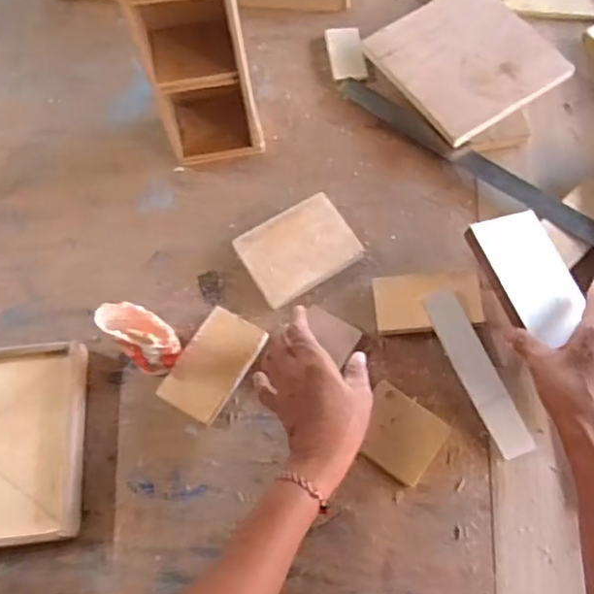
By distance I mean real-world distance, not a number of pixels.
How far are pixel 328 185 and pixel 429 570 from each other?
0.375 metres

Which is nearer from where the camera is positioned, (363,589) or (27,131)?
(363,589)

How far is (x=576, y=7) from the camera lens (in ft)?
2.304

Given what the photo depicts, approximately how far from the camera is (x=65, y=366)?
0.539 m

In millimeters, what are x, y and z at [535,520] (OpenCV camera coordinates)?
(198, 185, 484)

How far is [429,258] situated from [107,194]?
32.8 centimetres

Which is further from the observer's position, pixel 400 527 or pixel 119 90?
pixel 119 90

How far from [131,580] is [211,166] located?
38.9cm

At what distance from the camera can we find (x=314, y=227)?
58.5cm

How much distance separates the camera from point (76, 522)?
504 millimetres

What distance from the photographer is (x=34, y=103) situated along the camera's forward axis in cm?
68.0

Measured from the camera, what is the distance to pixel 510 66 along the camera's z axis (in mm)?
645

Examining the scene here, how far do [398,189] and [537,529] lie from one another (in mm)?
347

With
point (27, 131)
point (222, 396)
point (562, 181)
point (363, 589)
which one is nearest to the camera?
point (363, 589)

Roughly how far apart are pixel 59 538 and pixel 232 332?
21.4 centimetres

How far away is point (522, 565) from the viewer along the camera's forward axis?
471 millimetres

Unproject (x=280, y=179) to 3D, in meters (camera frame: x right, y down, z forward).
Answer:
(-0.015, -0.121, 0.636)

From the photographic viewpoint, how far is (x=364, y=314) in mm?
566

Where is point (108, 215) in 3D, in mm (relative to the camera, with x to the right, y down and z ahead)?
(-185, -80, 624)

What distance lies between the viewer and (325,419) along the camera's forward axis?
43.3cm

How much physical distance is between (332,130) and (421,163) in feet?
0.338

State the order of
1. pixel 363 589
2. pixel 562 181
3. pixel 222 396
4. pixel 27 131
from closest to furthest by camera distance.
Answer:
pixel 363 589 < pixel 222 396 < pixel 562 181 < pixel 27 131

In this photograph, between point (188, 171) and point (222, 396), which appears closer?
point (222, 396)
